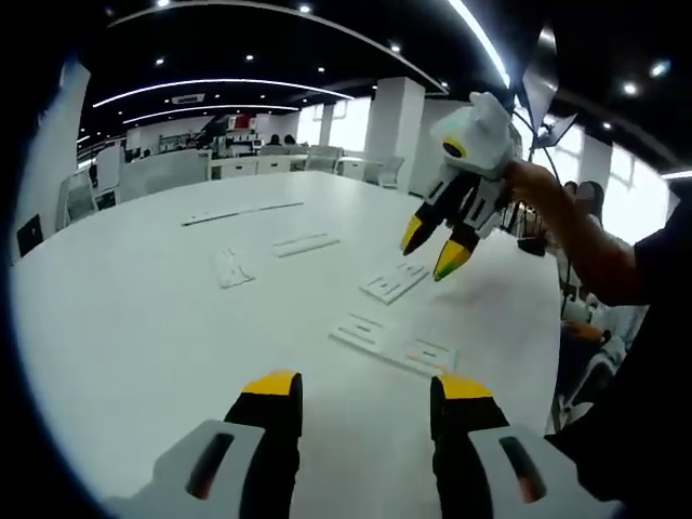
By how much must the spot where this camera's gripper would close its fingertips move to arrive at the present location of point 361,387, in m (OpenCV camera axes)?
(0.003, 0.032, 0.017)

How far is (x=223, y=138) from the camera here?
381.4 cm

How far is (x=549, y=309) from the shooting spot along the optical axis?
248mm

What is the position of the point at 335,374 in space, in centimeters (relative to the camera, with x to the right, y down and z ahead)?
(-1.8, 7.6, 14.8)

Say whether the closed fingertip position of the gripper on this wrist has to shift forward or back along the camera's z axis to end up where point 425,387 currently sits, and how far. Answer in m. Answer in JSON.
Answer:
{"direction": "forward", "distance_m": 0.021}

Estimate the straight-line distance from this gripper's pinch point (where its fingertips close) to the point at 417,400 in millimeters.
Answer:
60

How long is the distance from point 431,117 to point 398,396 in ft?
18.156

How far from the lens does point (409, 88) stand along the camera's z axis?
3.216 meters

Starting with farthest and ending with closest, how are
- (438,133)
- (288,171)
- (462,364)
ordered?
(288,171) → (438,133) → (462,364)

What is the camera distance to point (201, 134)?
375.9 cm

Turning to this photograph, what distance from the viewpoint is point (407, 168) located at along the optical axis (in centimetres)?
405.2

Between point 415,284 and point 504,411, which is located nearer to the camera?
point 504,411

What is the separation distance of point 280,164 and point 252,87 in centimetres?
410.0

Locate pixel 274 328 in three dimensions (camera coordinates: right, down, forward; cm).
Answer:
(-7.3, 5.2, 17.8)

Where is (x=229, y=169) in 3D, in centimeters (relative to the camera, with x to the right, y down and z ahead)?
(-133.1, -98.9, 189.3)

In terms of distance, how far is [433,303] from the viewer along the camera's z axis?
0.783 feet

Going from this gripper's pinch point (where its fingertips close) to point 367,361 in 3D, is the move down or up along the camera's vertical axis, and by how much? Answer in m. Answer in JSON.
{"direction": "down", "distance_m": 0.021}

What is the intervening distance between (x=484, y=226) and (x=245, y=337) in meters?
0.244

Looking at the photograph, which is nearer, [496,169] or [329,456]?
[329,456]

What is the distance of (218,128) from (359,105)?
3.524 m

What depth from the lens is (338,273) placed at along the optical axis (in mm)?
270

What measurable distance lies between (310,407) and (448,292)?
204mm

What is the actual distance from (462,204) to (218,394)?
11.81 inches

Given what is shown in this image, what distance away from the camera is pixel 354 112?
496.1 cm

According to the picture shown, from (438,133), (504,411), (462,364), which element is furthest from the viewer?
(438,133)

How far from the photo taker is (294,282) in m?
0.241

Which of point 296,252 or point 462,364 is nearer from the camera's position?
point 462,364
